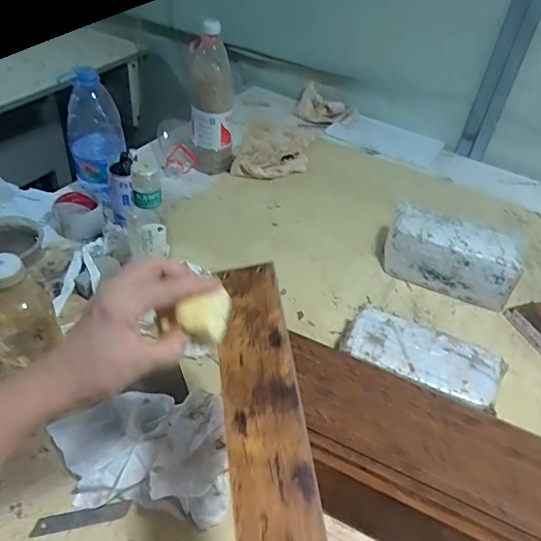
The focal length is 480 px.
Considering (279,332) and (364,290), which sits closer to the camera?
(279,332)

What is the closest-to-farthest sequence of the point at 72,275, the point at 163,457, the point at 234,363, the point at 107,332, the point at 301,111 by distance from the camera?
the point at 107,332 → the point at 234,363 → the point at 163,457 → the point at 72,275 → the point at 301,111

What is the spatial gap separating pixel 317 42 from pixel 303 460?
1283 millimetres

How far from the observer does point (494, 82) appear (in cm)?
113.4

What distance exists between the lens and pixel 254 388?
0.380 metres

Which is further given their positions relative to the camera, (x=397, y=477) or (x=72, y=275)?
(x=72, y=275)

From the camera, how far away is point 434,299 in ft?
2.702

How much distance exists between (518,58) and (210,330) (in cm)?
104.0

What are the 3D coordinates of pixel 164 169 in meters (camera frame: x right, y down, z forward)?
(-0.223, -0.214, 1.016)

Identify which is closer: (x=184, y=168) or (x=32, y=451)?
(x=32, y=451)

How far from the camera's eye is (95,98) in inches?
31.91

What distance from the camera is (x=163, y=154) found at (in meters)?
1.020

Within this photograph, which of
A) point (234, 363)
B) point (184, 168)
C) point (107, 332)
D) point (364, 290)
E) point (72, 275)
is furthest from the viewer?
point (184, 168)

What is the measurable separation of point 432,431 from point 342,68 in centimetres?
114.3

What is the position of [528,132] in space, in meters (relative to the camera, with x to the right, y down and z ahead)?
(0.621, -0.331, 1.161)

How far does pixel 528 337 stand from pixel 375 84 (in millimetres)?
937

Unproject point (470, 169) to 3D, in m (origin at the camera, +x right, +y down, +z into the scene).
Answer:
(0.502, -0.254, 1.210)

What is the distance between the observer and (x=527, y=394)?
68.3 cm

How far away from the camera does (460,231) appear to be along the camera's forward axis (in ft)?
2.667

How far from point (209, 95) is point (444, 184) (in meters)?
0.566

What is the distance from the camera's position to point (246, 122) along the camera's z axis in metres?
1.183

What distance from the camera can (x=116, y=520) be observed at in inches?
20.24

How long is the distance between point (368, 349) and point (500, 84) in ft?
2.689
